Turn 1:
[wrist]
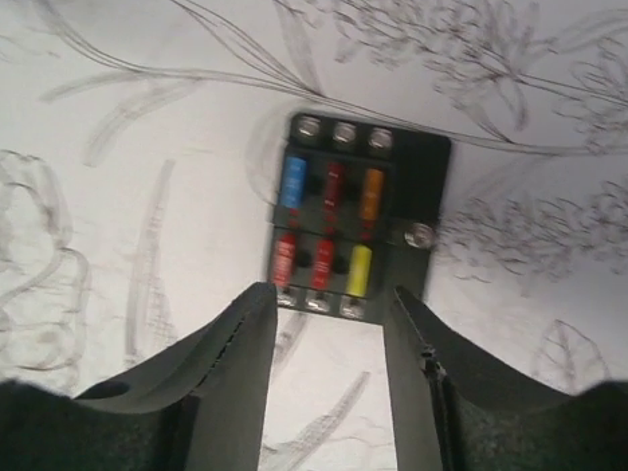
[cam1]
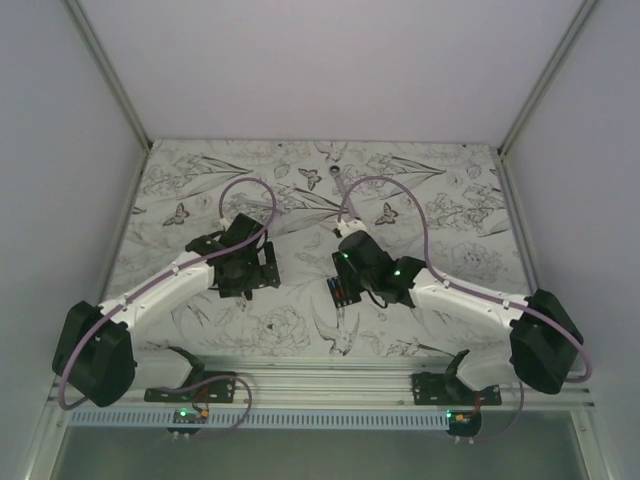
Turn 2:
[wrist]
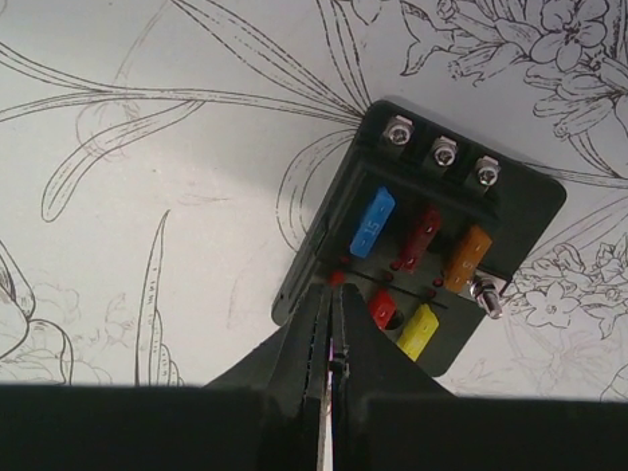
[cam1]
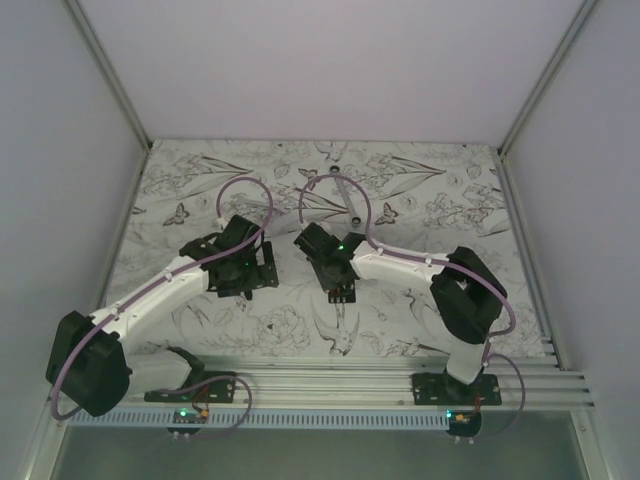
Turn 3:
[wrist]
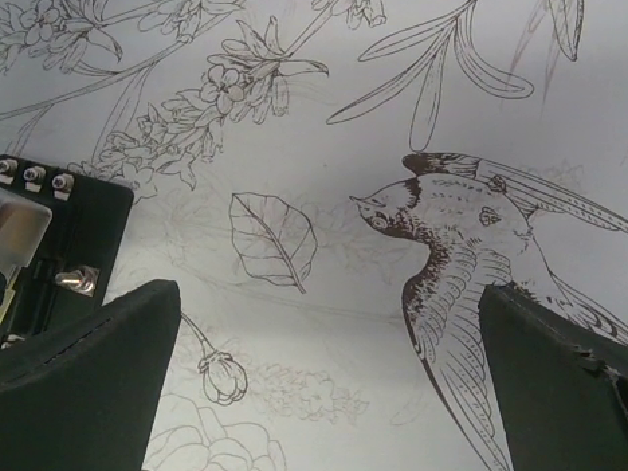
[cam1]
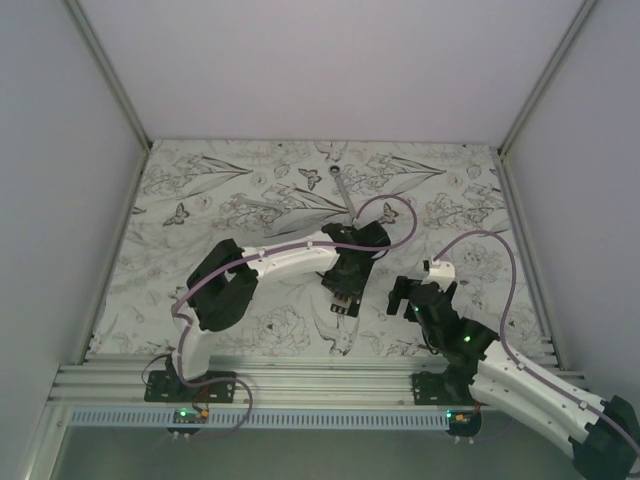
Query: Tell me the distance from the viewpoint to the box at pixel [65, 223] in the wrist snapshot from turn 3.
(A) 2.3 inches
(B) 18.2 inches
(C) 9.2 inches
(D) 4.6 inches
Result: C
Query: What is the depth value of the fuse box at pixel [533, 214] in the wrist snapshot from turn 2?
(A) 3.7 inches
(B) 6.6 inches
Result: B
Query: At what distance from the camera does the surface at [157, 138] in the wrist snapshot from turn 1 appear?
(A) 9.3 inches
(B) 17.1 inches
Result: A
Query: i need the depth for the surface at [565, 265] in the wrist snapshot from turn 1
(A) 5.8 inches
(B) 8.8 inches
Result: B
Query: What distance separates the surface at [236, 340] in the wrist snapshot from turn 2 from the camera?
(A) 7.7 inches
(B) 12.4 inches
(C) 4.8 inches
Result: A
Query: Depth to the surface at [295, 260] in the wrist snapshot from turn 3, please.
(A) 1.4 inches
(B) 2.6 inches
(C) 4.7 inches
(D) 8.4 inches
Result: D
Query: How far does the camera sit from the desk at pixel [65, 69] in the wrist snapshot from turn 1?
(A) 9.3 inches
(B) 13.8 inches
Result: A
